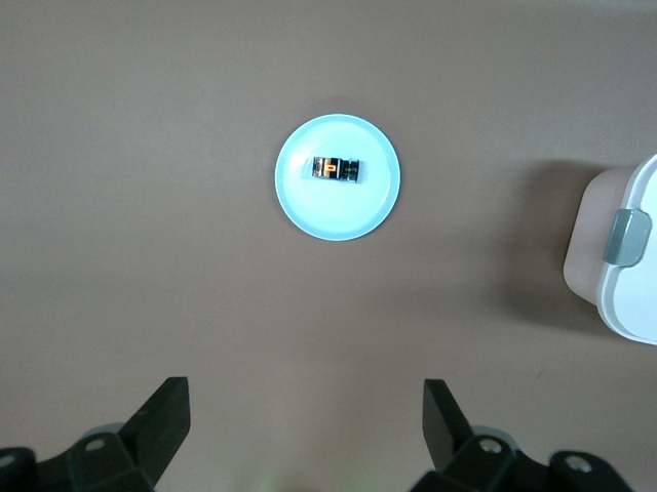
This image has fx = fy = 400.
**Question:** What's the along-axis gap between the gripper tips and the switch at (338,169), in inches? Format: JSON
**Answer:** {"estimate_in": 16.7}

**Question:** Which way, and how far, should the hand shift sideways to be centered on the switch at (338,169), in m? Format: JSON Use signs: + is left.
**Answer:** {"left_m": -0.019}

